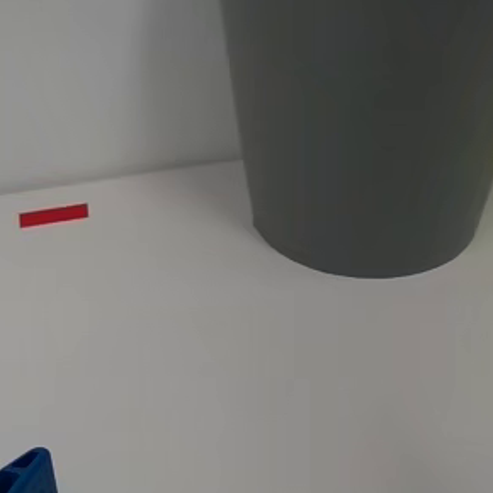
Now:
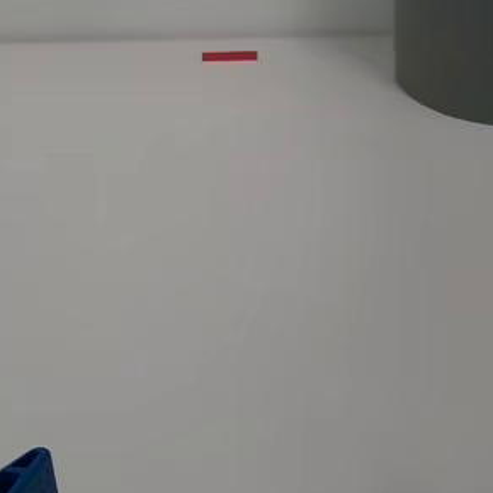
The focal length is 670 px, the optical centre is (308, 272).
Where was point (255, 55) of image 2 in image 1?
[84, 210]
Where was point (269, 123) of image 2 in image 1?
[105, 314]
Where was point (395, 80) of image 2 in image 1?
[253, 226]
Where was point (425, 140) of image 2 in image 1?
[299, 313]
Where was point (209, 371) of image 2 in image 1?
out of view
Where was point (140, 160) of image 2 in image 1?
out of view
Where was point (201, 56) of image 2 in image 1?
[16, 217]
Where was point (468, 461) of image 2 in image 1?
out of view
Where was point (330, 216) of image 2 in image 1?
[193, 464]
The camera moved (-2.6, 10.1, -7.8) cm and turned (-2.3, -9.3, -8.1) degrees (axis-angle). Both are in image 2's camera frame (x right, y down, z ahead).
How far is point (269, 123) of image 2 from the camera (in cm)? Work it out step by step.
Same point in image 1: (105, 314)
Lens distortion: small
Corrected for the turn = (105, 314) rotated by (2.3, 9.3, 8.1) degrees = (217, 266)
Shift in y = 266 − 123 = 143 px
Pixels from centre = 266 − 272 = -6 px
Depth = (focal length × move down − pixels from centre × move ahead) / shift = (670 × 10.1 − (-6) × (-7.8)) / 143 = (6767 − 46.8) / 143 = 6720.2 / 143 = 47.0 cm
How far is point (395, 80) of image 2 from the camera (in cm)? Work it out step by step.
Same point in image 1: (253, 226)
Lens distortion: small
Corrected for the turn = (253, 226) rotated by (2.3, 9.3, 8.1) degrees = (371, 199)
Shift in y = 199 − 80 = 119 px
Pixels from centre = 199 − 272 = -73 px
Depth = (focal length × move down − pixels from centre × move ahead) / shift = (670 × 10.1 − (-73) × (-7.8)) / 119 = (6767 − 569.4) / 119 = 6197.6 / 119 = 52.1 cm
